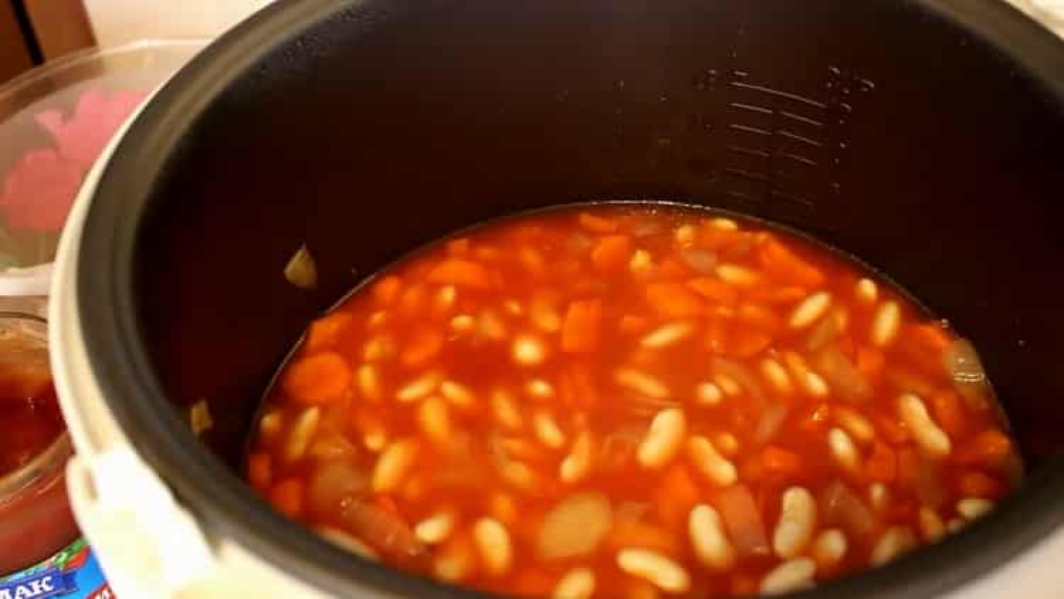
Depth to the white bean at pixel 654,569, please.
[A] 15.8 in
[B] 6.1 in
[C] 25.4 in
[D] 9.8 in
A
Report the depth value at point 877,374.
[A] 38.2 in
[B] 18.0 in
B
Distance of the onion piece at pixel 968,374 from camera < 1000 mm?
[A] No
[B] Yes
B
